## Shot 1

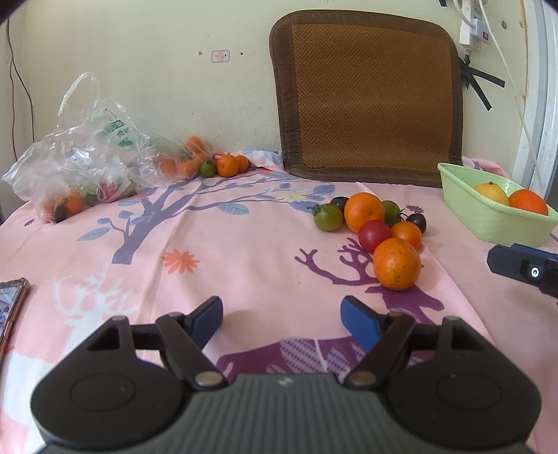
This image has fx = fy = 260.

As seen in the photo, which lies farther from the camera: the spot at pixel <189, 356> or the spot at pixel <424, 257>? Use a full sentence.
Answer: Comparing the spot at pixel <189, 356> with the spot at pixel <424, 257>, the object at greater depth is the spot at pixel <424, 257>.
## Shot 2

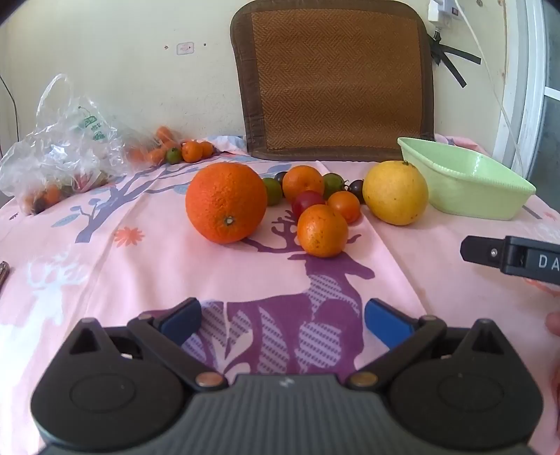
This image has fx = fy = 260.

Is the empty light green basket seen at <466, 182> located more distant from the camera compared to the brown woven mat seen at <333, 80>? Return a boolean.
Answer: False
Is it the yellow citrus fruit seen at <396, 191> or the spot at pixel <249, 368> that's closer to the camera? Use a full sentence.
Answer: In the comparison between the yellow citrus fruit seen at <396, 191> and the spot at pixel <249, 368>, the closer to the camera is the spot at pixel <249, 368>.
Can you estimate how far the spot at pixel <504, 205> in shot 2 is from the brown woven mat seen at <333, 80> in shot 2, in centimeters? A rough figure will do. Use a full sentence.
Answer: The estimated distance from the spot at pixel <504, 205> in shot 2 to the brown woven mat seen at <333, 80> in shot 2 is 35 cm.
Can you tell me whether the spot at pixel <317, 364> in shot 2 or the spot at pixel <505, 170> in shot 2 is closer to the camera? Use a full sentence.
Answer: Of the spot at pixel <317, 364> in shot 2 and the spot at pixel <505, 170> in shot 2, the shallower in depth is the spot at pixel <317, 364> in shot 2.
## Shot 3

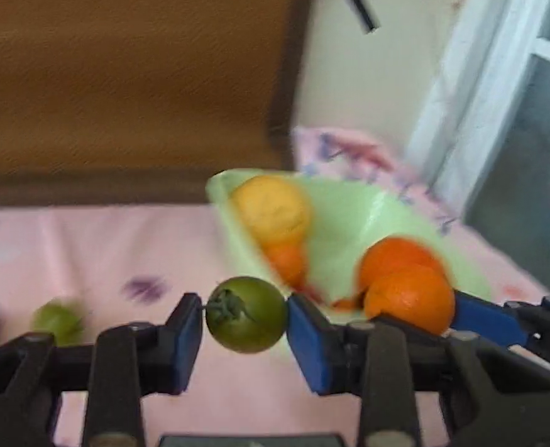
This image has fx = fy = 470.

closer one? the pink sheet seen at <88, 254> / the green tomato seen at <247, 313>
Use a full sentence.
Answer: Measured from the camera, the closer of the pink sheet seen at <88, 254> and the green tomato seen at <247, 313> is the green tomato.
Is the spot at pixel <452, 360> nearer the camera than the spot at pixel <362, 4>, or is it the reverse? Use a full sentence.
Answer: Checking the spot at pixel <452, 360> against the spot at pixel <362, 4>, the one with less depth is the spot at pixel <452, 360>.
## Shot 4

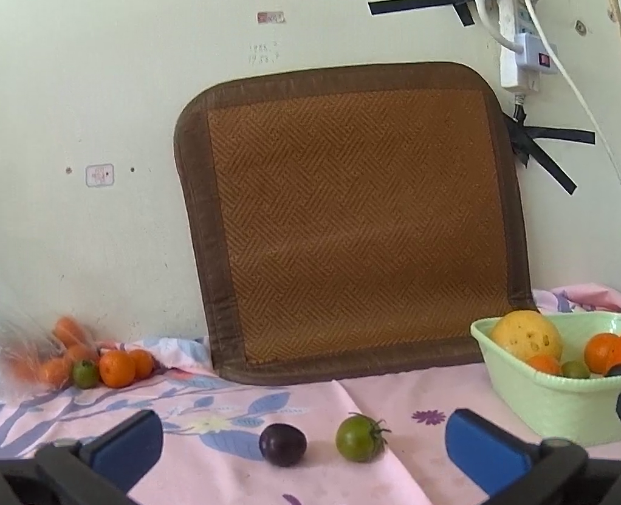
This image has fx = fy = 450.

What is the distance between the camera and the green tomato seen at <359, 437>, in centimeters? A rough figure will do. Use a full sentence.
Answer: The depth of the green tomato seen at <359, 437> is 24 cm.
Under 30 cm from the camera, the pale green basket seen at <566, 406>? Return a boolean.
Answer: True
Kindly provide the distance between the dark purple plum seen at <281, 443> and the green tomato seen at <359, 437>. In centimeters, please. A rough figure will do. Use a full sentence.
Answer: The segment joining the dark purple plum seen at <281, 443> and the green tomato seen at <359, 437> has a length of 5 cm.
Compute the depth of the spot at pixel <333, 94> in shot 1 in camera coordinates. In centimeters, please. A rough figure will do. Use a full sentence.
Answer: The camera's distance to the spot at pixel <333, 94> in shot 1 comes out to 41 cm.
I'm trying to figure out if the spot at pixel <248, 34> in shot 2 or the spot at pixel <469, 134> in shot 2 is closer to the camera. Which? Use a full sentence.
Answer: Of the two, the spot at pixel <248, 34> in shot 2 and the spot at pixel <469, 134> in shot 2, the one nearest the camera is the spot at pixel <248, 34> in shot 2.
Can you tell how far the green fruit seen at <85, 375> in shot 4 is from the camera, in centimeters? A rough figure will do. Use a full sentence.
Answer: Seen from the camera, the green fruit seen at <85, 375> in shot 4 lies at a depth of 39 cm.
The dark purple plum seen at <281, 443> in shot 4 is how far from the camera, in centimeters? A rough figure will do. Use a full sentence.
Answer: The camera's distance to the dark purple plum seen at <281, 443> in shot 4 comes out to 24 cm.
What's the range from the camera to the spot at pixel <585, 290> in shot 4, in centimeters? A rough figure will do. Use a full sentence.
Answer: The range from the camera to the spot at pixel <585, 290> in shot 4 is 53 cm.
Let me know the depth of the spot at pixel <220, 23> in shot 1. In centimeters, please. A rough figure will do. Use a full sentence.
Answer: Along the camera's viewing axis, the spot at pixel <220, 23> in shot 1 is 33 cm out.
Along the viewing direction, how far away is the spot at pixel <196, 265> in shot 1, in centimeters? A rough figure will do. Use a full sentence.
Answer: The spot at pixel <196, 265> in shot 1 lies at roughly 20 cm from the camera.
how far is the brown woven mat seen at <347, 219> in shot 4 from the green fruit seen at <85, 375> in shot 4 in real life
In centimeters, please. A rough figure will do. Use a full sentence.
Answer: From the green fruit seen at <85, 375> in shot 4 to the brown woven mat seen at <347, 219> in shot 4 it is 31 cm.
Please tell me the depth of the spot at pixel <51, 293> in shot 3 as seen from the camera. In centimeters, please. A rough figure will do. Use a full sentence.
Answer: Along the camera's viewing axis, the spot at pixel <51, 293> in shot 3 is 25 cm out.
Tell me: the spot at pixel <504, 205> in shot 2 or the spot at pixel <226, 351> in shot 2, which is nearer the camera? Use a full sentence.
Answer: Comparing the spot at pixel <504, 205> in shot 2 with the spot at pixel <226, 351> in shot 2, the nearer to the camera is the spot at pixel <226, 351> in shot 2.
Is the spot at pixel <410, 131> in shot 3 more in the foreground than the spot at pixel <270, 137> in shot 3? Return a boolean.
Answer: False
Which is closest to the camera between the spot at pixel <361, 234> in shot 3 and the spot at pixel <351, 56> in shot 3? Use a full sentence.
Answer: In the comparison between the spot at pixel <361, 234> in shot 3 and the spot at pixel <351, 56> in shot 3, the closer to the camera is the spot at pixel <361, 234> in shot 3.
